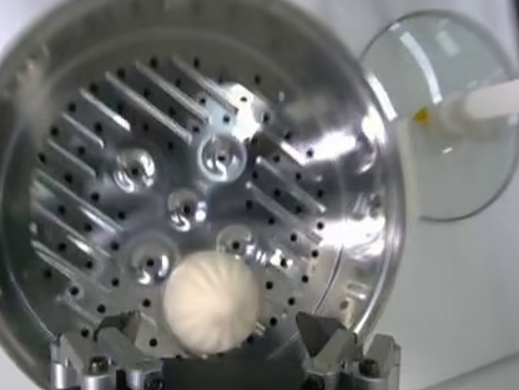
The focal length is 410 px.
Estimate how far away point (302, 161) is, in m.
0.355
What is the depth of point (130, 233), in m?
0.323
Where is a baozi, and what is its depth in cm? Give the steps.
Position in the image: (215, 303)
Edges: (162, 311), (261, 292)
Size in pixels = sqrt((261 - 162)**2 + (311 - 292)**2) = 101 px
True size ~ 7.9 cm
Distance = focal length * true size / size in pixels = 410 * 7.9 / 101 = 32.1 cm
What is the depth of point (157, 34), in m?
0.320
